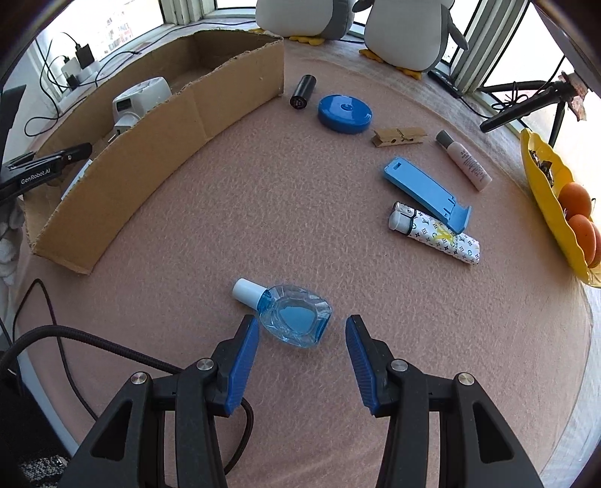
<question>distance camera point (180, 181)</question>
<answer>6.2 inches</answer>
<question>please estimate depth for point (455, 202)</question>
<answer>6.3 inches</answer>
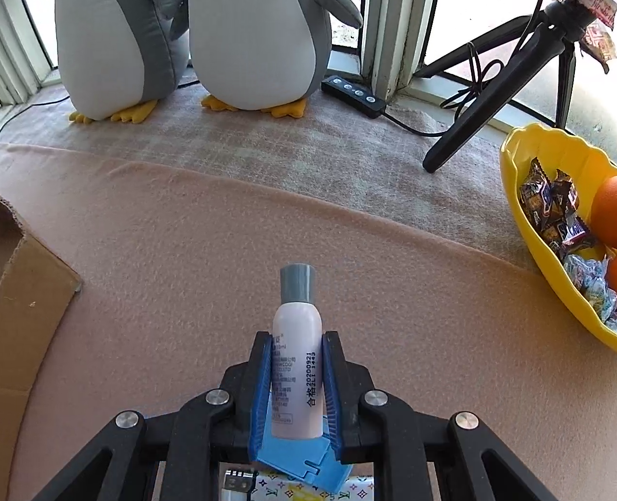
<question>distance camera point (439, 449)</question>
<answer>2.5 inches</answer>
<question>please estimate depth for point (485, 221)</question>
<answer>8.0 inches</answer>
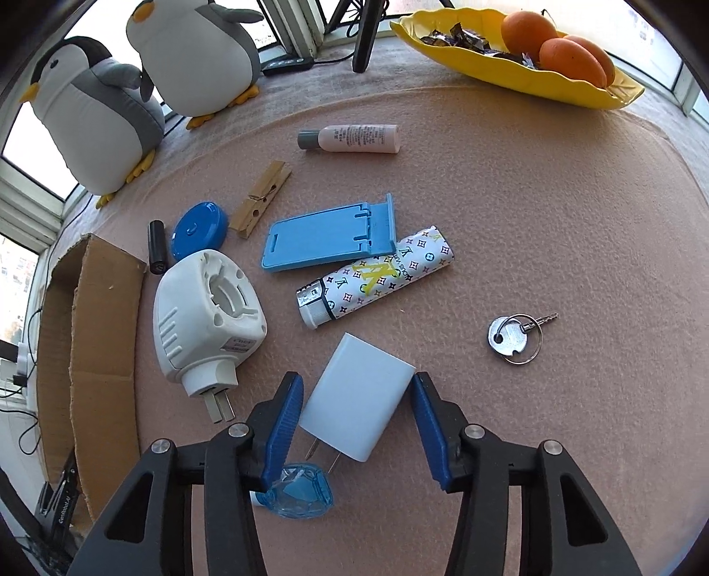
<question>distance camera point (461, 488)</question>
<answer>2.4 inches</answer>
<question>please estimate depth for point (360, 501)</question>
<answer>4.5 inches</answer>
